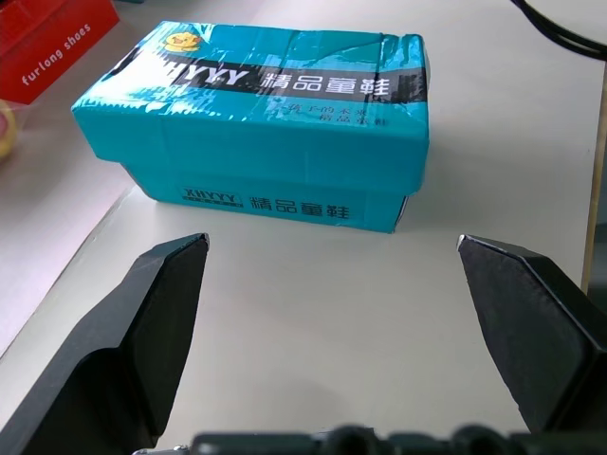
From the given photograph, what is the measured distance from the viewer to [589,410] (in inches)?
2.45

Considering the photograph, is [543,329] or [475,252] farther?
[475,252]

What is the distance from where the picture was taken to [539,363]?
7.0 cm

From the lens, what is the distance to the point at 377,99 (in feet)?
0.675

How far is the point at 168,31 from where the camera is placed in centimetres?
26.3

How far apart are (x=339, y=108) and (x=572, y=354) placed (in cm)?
16.7

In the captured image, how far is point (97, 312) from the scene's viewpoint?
0.065 m

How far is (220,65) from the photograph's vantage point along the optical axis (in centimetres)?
23.4

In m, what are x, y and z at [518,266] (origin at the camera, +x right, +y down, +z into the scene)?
(0.045, 0.008, 0.078)

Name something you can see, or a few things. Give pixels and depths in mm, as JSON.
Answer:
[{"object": "shoebox", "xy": [256, 105], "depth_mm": 208}]

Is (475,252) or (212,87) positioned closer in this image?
(475,252)

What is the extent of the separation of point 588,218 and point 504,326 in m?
0.268

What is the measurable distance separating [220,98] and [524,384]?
0.198 m

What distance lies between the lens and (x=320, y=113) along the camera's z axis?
0.201 meters

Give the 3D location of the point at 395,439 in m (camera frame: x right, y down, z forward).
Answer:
(0.013, 0.030, 0.052)

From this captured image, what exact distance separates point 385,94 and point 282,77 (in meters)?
0.063

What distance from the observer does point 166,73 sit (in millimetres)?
232

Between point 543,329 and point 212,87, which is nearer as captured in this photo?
point 543,329
